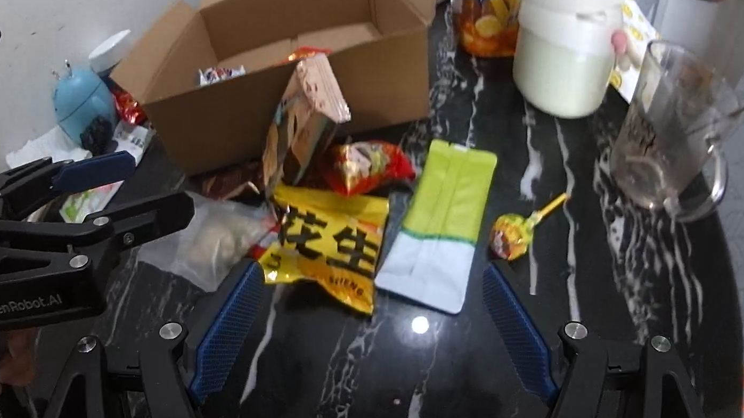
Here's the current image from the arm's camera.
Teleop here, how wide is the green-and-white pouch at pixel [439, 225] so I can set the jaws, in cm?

about 5.0 centimeters

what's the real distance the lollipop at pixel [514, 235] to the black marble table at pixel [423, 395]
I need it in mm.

about 104 millimeters

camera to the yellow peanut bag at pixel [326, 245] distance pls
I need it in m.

about 0.178 meters

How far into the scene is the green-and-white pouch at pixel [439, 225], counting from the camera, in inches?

about 8.0 inches

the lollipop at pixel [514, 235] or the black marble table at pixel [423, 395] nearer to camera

the black marble table

